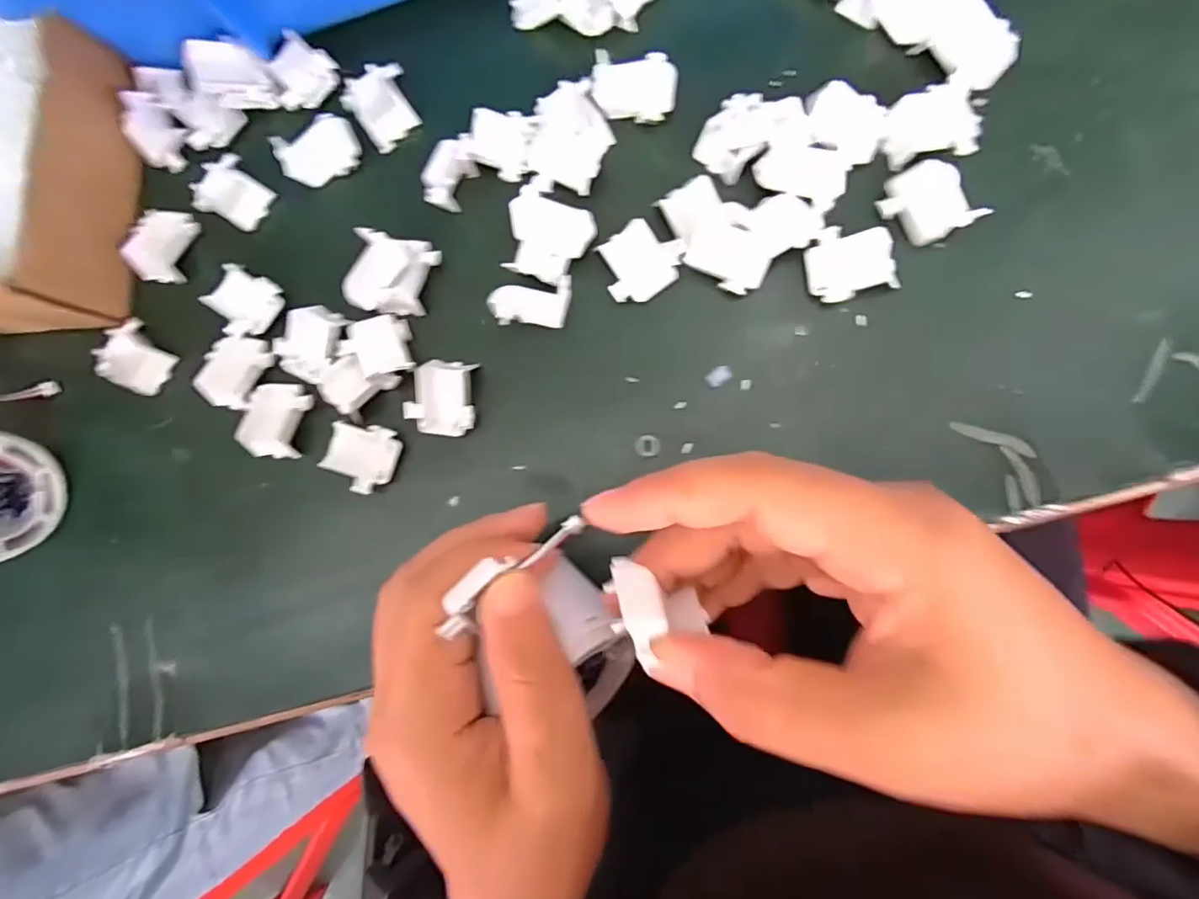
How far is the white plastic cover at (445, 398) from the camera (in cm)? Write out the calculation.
Edges: (440, 360), (441, 436)
Actual size ~ 3.4 cm
Apparent size = sqrt((441 - 440)**2 + (436 - 360)**2) = 76 px
Focal length ~ 580 px
Depth = focal length * actual size / apparent size = 580 * 3.4 / 76 = 25.9 cm
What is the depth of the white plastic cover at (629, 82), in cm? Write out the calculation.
Edges: (591, 87), (677, 87)
Actual size ~ 3.7 cm
Apparent size = 677 - 591 = 86 px
Depth = focal length * actual size / apparent size = 580 * 3.7 / 86 = 25.0 cm
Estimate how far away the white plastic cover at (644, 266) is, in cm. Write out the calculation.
Edges: (609, 293), (678, 242)
Actual size ~ 3.6 cm
Apparent size = sqrt((678 - 609)**2 + (293 - 242)**2) = 86 px
Depth = focal length * actual size / apparent size = 580 * 3.6 / 86 = 24.3 cm
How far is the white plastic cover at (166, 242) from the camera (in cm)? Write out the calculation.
Edges: (122, 246), (190, 245)
Actual size ~ 3.3 cm
Apparent size = sqrt((190 - 122)**2 + (246 - 245)**2) = 68 px
Depth = focal length * actual size / apparent size = 580 * 3.3 / 68 = 28.1 cm
